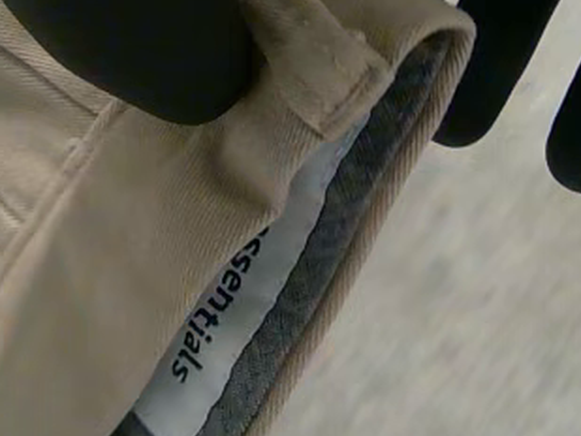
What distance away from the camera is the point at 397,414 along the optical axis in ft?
2.05

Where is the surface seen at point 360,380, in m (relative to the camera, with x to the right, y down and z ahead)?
(0.060, 0.137, 0.635)

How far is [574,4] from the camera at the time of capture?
604 mm

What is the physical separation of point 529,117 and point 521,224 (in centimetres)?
9.1

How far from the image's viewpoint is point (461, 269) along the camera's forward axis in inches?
24.33

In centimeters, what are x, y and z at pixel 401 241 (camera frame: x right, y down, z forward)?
(9.6, 2.0, 63.5)

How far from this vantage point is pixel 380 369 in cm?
63.0

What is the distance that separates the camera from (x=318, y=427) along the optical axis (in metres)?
0.64

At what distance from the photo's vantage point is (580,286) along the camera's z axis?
0.59 m

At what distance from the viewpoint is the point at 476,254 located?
0.61 m

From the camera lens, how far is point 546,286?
0.60m

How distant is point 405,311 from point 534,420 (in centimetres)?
13.6

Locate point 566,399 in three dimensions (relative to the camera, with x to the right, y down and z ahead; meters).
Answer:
(0.223, 0.146, 0.589)

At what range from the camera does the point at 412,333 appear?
0.63m
